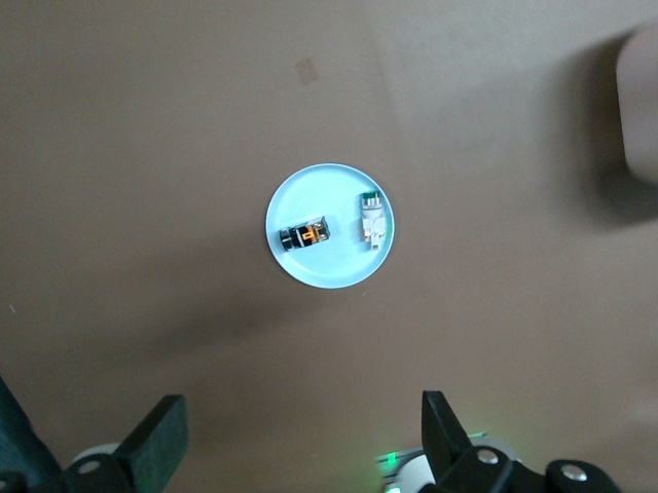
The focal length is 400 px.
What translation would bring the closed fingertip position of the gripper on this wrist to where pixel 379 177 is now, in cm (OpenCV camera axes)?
(7.8, -16.7, 40.1)

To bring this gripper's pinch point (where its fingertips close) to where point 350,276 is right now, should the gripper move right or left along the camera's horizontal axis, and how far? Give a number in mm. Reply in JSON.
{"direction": "right", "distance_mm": 37}

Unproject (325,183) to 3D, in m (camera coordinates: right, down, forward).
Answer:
(-0.010, -0.096, 0.569)

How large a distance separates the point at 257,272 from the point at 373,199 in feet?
0.694

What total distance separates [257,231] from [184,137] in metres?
0.168

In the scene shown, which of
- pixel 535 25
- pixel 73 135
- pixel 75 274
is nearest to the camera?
pixel 535 25

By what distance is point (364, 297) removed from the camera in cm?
61.8

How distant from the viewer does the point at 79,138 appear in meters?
0.569

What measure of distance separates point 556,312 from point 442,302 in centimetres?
17.7

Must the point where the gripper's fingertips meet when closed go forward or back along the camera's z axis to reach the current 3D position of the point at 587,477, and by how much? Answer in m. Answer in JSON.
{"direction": "back", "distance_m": 0.072}

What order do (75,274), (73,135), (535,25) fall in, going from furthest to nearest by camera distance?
(75,274)
(73,135)
(535,25)

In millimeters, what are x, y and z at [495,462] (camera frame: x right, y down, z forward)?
(42, 54, 101)

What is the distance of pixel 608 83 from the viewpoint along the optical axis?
1.692ft

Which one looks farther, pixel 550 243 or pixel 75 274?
pixel 75 274

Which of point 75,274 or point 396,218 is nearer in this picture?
point 396,218

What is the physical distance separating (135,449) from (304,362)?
55.6 centimetres

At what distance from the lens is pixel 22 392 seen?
70.1cm

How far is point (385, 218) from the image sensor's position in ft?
1.852

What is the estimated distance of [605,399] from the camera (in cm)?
64.8

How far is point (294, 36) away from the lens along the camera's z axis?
518 millimetres

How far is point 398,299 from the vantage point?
0.616 m

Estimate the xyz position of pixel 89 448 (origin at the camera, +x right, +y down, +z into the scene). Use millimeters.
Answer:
(-448, 366, 730)

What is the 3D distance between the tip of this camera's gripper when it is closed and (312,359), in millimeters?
504

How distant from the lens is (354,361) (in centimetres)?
65.0

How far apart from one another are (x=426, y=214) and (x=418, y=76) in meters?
0.187

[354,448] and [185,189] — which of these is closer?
[185,189]

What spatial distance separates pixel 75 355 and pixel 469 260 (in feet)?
2.192
